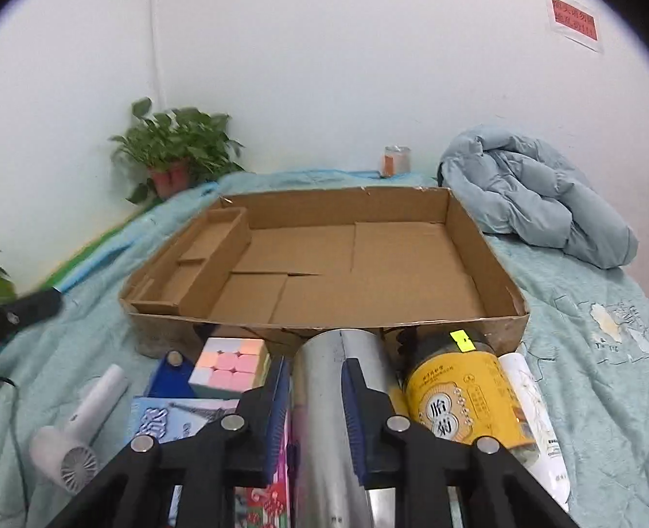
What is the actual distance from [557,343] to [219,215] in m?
0.557

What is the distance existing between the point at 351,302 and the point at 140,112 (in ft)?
3.336

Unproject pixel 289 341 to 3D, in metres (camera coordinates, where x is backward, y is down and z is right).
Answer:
(-0.248, 0.066, -0.030)

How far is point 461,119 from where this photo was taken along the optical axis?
0.859 m

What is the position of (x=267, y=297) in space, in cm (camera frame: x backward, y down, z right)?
(-38.8, 4.4, -7.6)

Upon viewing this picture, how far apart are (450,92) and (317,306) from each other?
0.887 meters

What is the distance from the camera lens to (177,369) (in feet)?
0.800

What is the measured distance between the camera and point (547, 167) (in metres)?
0.446

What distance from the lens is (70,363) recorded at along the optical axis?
0.282 meters

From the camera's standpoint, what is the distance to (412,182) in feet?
2.818

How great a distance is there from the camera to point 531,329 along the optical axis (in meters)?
0.278

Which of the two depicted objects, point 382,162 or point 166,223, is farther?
point 382,162

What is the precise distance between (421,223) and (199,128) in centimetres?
77.4

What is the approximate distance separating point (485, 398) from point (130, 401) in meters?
0.337

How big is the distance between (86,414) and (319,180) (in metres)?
0.880

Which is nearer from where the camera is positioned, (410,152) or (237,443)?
(237,443)

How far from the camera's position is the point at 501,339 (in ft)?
0.737

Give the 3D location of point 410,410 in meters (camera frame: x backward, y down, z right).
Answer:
(-0.187, 0.102, 0.062)

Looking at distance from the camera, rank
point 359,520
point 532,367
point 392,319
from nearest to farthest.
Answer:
point 359,520
point 532,367
point 392,319

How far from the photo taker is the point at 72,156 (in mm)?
610

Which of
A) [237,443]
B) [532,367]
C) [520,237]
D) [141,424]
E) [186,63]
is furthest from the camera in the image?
[186,63]

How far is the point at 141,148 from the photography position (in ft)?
2.579

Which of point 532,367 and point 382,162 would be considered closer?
point 532,367
